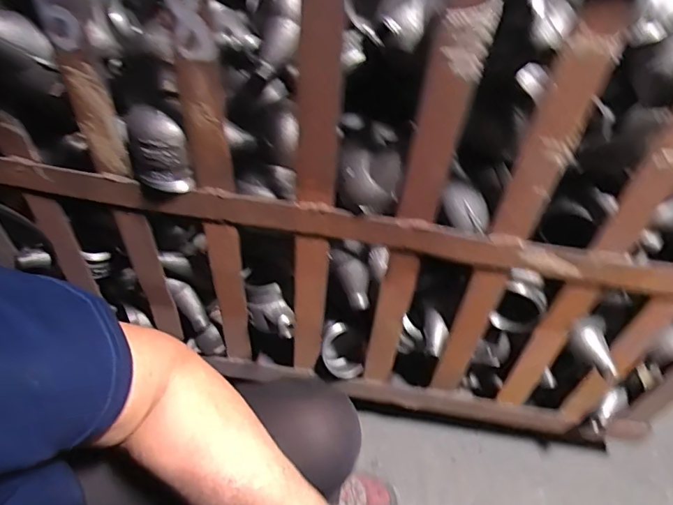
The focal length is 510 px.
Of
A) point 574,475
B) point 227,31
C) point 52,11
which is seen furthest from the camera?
point 574,475

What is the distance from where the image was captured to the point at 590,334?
0.65m

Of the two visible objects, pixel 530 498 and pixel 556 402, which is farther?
pixel 530 498

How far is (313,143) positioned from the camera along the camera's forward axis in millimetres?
729

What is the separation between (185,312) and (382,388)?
32.6 cm

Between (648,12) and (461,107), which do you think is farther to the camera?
(648,12)

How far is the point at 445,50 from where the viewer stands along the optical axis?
1.316 ft

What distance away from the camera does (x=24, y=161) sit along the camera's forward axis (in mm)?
540

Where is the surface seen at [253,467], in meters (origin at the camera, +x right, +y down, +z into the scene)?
(-0.056, 0.146, 0.345)

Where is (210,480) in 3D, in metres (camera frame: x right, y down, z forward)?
(-0.084, 0.153, 0.340)

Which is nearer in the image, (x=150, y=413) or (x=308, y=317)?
(x=150, y=413)

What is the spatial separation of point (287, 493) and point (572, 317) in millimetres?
460

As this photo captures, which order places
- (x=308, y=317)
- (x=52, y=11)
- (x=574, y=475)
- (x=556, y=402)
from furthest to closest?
1. (x=574, y=475)
2. (x=556, y=402)
3. (x=308, y=317)
4. (x=52, y=11)

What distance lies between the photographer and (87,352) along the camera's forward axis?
296 mm

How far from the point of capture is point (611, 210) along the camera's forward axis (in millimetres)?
504

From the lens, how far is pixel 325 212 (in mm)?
543

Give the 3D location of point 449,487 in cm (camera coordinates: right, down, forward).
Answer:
(20.3, 42.2, 91.2)

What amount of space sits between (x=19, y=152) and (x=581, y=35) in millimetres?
545

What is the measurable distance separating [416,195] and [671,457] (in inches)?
30.00

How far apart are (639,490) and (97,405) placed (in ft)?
3.04

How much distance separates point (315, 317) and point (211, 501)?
36.0 centimetres

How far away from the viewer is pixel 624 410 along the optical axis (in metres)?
0.75

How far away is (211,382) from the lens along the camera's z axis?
15.07 inches
